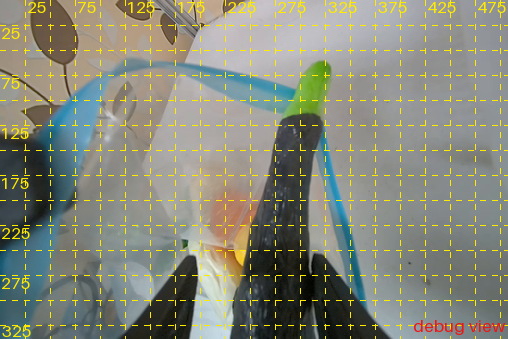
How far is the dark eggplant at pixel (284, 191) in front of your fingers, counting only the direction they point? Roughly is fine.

7 mm.

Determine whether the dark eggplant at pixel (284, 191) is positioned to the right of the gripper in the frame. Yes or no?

Yes.

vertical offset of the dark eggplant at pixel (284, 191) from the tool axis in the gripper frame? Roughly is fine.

Up: 34 mm.

